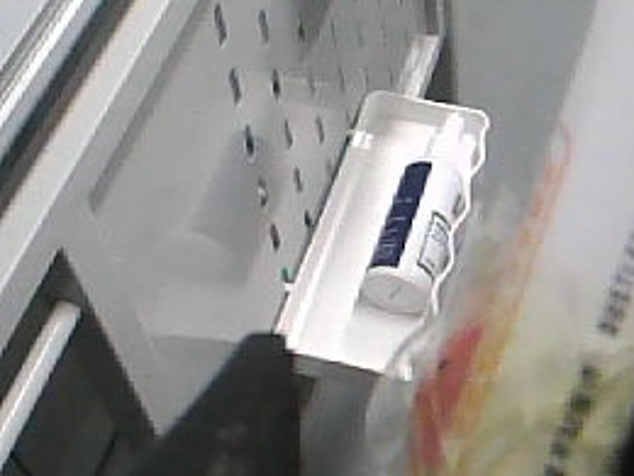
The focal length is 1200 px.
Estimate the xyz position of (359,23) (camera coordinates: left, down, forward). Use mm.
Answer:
(-25, -133, 743)

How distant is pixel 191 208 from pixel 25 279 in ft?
0.49

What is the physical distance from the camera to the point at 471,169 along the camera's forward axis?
29.74 inches

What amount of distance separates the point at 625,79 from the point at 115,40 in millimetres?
365

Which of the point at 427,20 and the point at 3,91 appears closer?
the point at 3,91

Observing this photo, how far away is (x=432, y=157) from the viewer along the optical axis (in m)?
0.75

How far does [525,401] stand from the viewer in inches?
4.15

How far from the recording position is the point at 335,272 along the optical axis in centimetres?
73.0

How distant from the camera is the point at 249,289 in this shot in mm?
650

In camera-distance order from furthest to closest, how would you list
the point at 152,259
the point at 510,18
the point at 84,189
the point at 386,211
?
the point at 510,18
the point at 386,211
the point at 152,259
the point at 84,189

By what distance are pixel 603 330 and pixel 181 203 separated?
1.441ft

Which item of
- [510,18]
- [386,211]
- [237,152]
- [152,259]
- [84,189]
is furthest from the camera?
[510,18]

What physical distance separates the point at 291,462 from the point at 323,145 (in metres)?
0.62

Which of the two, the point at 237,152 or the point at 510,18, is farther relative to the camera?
the point at 510,18

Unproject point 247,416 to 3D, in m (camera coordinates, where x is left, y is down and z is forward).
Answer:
(0.005, 0.014, 0.097)

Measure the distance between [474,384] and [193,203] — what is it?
0.44 metres

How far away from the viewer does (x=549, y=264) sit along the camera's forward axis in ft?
0.33

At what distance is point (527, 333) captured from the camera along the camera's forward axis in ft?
0.34

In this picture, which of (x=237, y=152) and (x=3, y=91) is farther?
(x=237, y=152)

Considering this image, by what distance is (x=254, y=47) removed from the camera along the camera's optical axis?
57.4cm

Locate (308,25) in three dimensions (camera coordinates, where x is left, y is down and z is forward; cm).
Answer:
(0.5, -11.5, 64.9)

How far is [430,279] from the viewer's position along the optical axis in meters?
0.70

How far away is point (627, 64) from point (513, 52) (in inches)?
53.67
